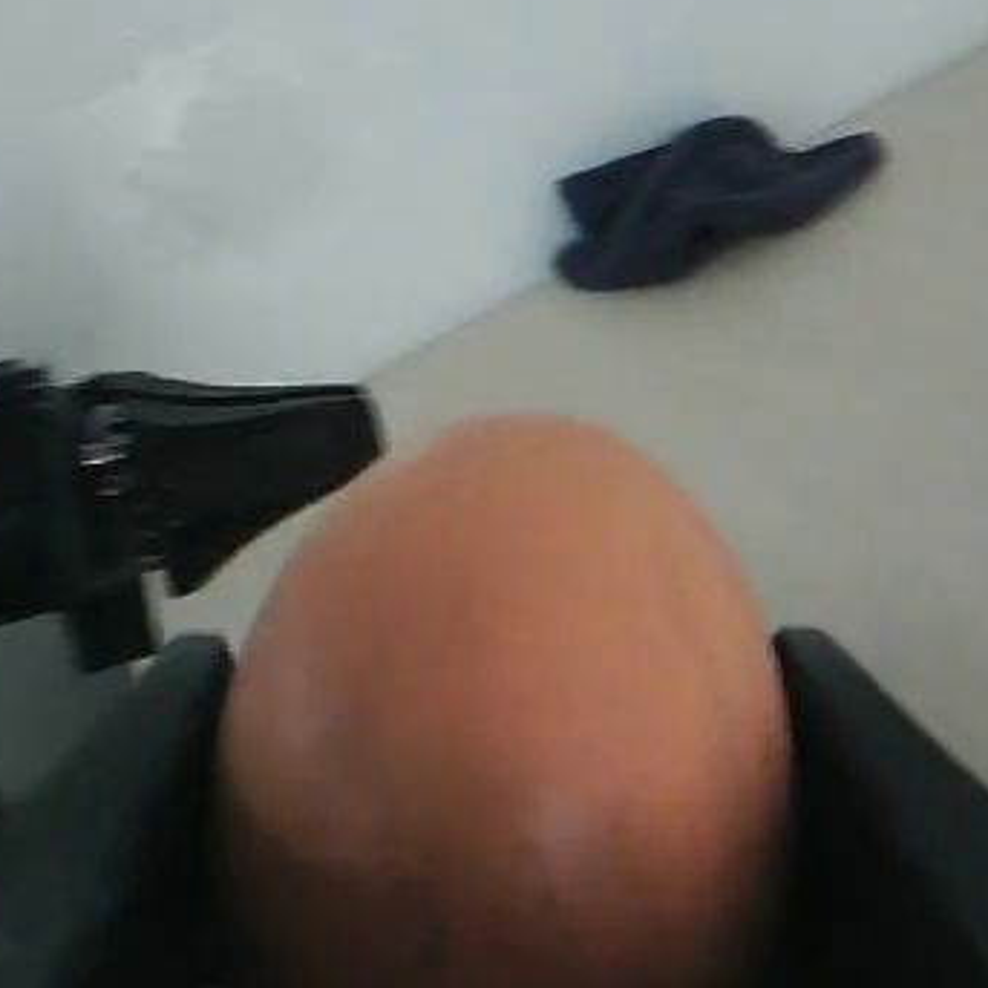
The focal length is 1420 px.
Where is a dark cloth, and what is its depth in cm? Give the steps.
Pixel: (712, 200)
Opposite edges: (555, 256), (856, 132)
Span in the image = √((856 - 555)² + (256 - 132)²) = 326 px
Real span ≈ 21.1 cm
Distance = focal length · real span / span in the image = 1420 · 21.1 / 326 = 91.9 cm
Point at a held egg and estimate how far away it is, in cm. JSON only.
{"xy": [505, 819], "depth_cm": 8.5}
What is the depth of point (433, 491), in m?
0.101
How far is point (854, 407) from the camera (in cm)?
66.8
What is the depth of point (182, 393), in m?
0.417
